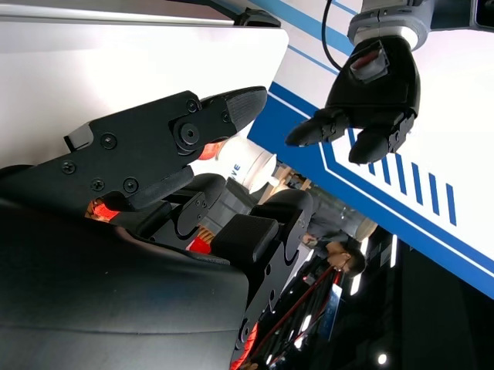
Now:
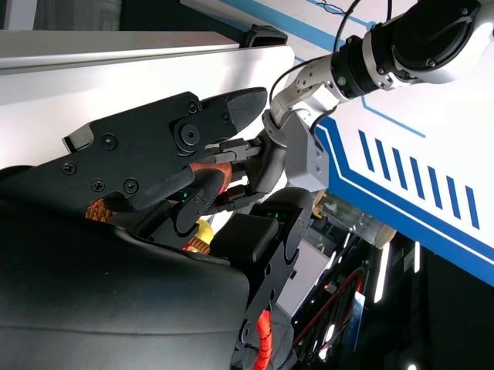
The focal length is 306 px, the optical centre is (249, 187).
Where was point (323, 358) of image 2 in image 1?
[298, 346]
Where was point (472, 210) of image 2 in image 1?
[450, 207]
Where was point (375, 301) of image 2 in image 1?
[351, 293]
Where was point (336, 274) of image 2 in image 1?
[316, 266]
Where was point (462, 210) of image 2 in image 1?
[441, 207]
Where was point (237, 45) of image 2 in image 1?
[231, 22]
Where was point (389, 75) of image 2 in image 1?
moved
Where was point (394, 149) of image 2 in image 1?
hidden
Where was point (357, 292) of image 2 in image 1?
[335, 284]
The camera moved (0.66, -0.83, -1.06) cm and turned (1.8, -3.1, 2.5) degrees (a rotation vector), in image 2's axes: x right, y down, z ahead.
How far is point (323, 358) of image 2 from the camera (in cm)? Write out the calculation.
In image 1: (298, 346)
Lens distortion: small
With the camera's turn undone = (298, 346) rotated by (-1.8, 3.1, -2.5) degrees = (323, 358)
Disparity in x = 323 − 323 = 0 px, too small to triangulate
Depth by eye ≈ 448.3 cm
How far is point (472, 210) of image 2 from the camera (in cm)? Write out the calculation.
In image 1: (450, 207)
Lens distortion: small
With the camera's turn undone = (450, 207) rotated by (-1.8, 3.1, -2.5) degrees = (476, 208)
Disparity in x = 476 − 472 = 4 px, too small to triangulate
Depth by eye ≈ 98.8 cm
